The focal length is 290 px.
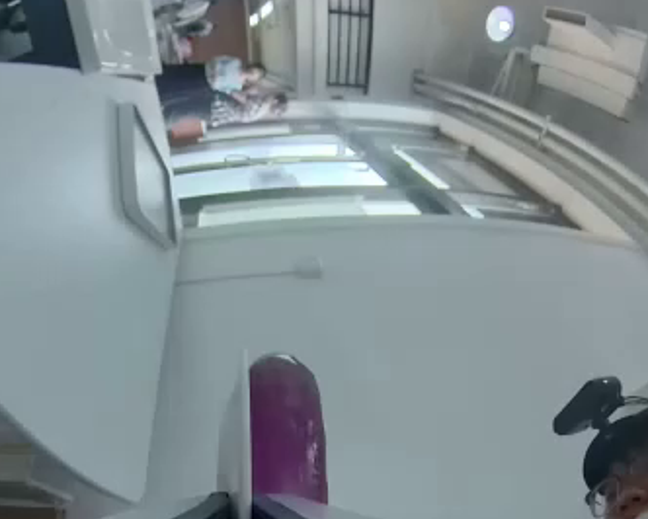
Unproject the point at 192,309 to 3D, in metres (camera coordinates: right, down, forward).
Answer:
(-0.454, 0.161, 0.950)

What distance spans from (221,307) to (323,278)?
41.6 cm

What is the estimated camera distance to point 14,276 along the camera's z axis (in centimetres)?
16.3

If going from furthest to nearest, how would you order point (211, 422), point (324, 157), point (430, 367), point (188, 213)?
1. point (324, 157)
2. point (188, 213)
3. point (430, 367)
4. point (211, 422)

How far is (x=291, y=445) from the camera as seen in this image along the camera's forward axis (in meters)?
0.103

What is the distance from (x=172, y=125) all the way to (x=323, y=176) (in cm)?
192.6

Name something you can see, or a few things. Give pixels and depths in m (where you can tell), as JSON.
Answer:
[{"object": "plate", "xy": [241, 426]}, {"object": "eggplant", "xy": [285, 426], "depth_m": 0.107}]

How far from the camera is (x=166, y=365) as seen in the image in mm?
768

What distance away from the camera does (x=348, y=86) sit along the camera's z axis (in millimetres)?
5410

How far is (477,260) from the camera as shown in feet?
5.006

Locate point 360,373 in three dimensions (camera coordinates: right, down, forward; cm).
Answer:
(12.6, 34.9, 90.5)

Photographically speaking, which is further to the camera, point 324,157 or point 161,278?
point 324,157

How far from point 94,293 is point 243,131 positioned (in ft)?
13.426

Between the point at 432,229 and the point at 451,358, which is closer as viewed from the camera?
the point at 451,358

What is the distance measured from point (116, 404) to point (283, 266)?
0.924 metres

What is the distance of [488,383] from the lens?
98.5cm

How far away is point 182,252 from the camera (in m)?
1.167

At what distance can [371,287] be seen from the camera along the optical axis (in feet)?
3.964
